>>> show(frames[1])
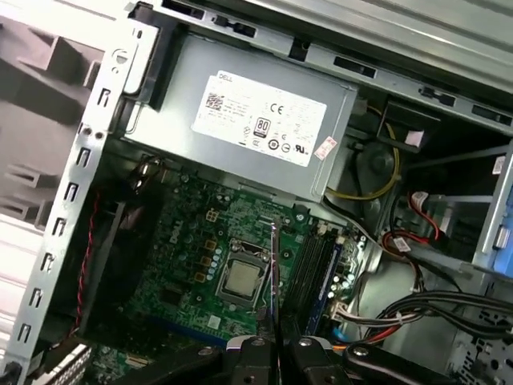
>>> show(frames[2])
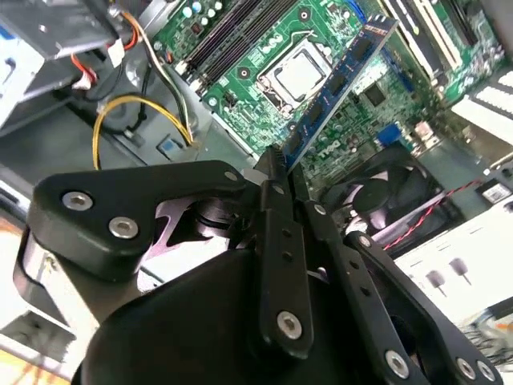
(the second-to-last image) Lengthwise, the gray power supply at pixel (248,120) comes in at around 11 cm.
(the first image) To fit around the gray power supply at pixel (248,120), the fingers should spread 8 cm.
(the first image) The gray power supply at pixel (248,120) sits 20 cm from the camera.
